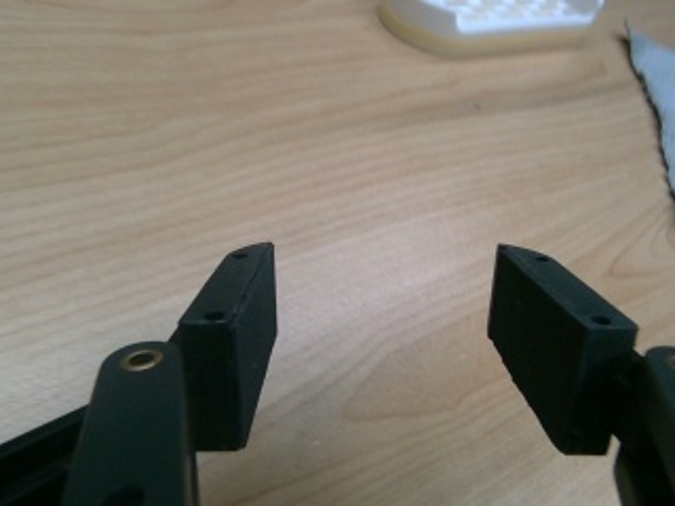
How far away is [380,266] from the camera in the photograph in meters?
0.164

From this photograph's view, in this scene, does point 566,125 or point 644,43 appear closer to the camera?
point 566,125

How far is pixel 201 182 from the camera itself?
0.555ft

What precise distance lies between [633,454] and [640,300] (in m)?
0.144

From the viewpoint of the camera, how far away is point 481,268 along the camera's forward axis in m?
0.174

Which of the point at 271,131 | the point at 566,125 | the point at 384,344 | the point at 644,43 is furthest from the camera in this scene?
the point at 644,43

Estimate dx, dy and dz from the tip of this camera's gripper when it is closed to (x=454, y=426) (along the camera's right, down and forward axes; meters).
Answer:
(0.024, 0.044, 0.021)

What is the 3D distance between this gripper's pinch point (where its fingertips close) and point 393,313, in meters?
0.043

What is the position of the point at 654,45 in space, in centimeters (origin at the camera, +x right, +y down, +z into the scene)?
(24.6, -16.1, 35.0)

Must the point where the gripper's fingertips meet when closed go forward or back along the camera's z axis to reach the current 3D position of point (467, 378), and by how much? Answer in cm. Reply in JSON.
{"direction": "forward", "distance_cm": 3.2}

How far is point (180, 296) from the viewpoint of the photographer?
5.52 inches

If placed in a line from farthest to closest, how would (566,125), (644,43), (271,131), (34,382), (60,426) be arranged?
1. (644,43)
2. (566,125)
3. (271,131)
4. (34,382)
5. (60,426)

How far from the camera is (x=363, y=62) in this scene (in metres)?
0.246

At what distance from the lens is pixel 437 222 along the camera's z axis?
0.603 feet

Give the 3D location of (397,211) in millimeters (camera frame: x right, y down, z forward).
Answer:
(24, -16, 182)

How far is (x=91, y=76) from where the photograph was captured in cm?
19.1

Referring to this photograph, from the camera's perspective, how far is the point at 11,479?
56mm

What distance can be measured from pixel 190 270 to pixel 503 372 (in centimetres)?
10.6

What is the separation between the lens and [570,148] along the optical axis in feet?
0.786

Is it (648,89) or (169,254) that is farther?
(648,89)

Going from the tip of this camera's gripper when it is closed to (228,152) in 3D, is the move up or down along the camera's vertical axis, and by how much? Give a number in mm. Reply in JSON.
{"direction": "up", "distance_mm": 47}

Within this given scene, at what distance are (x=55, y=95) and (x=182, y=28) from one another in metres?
0.078

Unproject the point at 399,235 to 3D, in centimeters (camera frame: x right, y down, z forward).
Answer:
(2.4, -0.7, 17.5)

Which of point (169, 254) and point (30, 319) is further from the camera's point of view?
point (169, 254)

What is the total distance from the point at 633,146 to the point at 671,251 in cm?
8.0

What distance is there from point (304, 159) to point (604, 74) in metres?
0.241

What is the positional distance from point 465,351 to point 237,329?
0.099 meters
